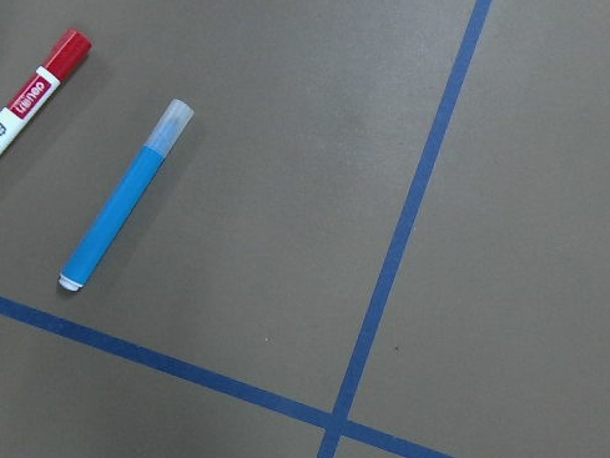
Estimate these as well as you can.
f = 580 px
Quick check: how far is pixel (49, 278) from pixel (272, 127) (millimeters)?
169 mm.
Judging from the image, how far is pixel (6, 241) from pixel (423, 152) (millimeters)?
270 mm.
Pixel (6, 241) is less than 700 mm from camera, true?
Yes.
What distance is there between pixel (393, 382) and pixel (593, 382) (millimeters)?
133 mm.
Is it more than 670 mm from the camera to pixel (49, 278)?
No.
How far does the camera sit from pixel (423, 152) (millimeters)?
385 mm.
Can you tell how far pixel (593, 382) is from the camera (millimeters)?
385 mm.
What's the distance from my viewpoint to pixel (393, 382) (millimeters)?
367 mm.
